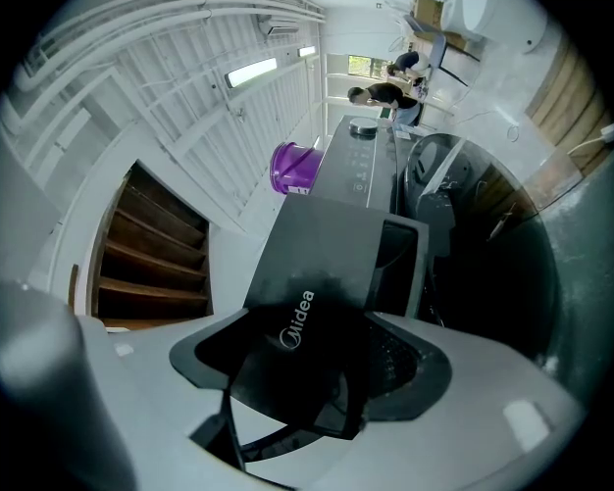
**Question:** Is the separation between the surface at <288, 225> and the camera under 28 centimetres? Answer yes or no.
**Answer:** yes

**Question:** Is the separation between the surface at <245, 194> and the camera under 200 centimetres? Answer yes or no.
**Answer:** no

**Question:** Is the separation between the surface at <212, 301> and the camera under 80 centimetres? Answer yes or no.
**Answer:** no

**Question:** Is the separation between the surface at <234, 173> and the camera under 110 centimetres? Answer yes or no.
**Answer:** no

**Question:** Is the separation between the surface at <238, 143> and the camera under 130 centimetres? Answer yes or no.
**Answer:** no

**Question:** Is the separation between the surface at <199, 164> and the camera under 290 centimetres? Answer yes or no.
**Answer:** yes

**Question:** Does the surface at <305, 190> sit beyond the 69 centimetres mark from the camera? Answer yes or no.
**Answer:** no

**Question:** How far is the surface at <212, 301> away from the surface at <305, 190>?
**Answer:** 171 centimetres

